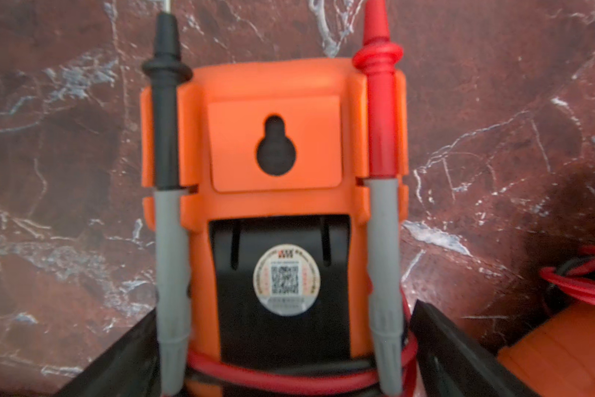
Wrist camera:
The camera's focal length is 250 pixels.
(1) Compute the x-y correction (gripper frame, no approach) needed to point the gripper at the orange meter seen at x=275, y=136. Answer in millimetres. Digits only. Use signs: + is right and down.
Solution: [-5, -64]
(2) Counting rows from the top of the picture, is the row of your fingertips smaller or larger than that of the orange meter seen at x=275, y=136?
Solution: larger
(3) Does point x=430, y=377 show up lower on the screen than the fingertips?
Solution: yes
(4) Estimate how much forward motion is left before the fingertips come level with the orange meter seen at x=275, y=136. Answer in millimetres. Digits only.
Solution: 9
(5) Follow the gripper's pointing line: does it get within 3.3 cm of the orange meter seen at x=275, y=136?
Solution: no
